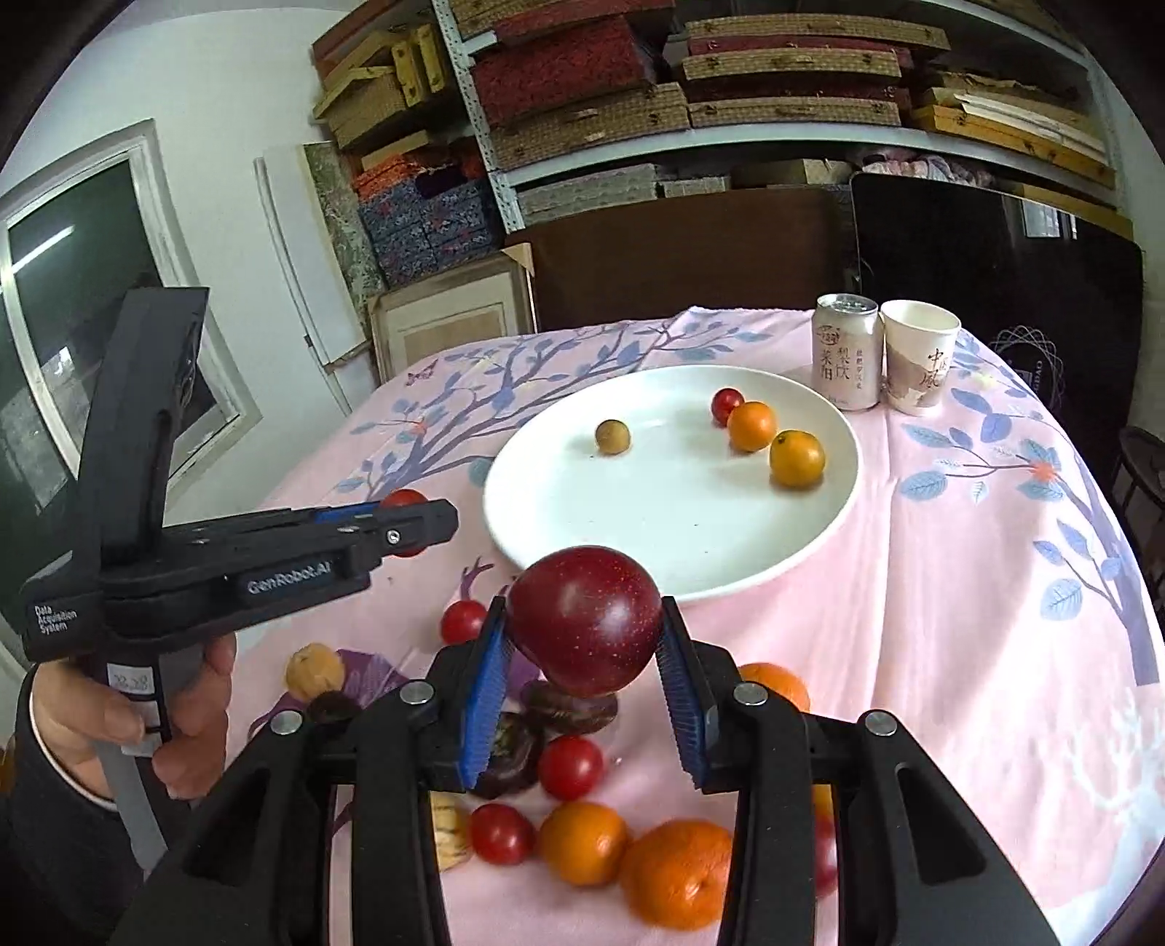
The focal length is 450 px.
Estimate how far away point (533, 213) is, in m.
1.098
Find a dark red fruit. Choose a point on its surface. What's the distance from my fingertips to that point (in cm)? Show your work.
Where the fingertips would meet: at (589, 620), depth ≈ 12.9 cm
Dark red fruit: at (587, 619), depth ≈ 9.8 cm
Forward = object depth − fingertip depth = 9.8 − 12.9 = -3.1 cm
Right of the fingertips ≈ -0.1 cm
Down from the fingertips ≈ -0.9 cm
Total distance = √(forward² + right² + down²) = √((-3.1)² + (-0.1)² + (-0.9)²) = 3.2 cm
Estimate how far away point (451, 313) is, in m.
1.252
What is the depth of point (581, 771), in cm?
16.0
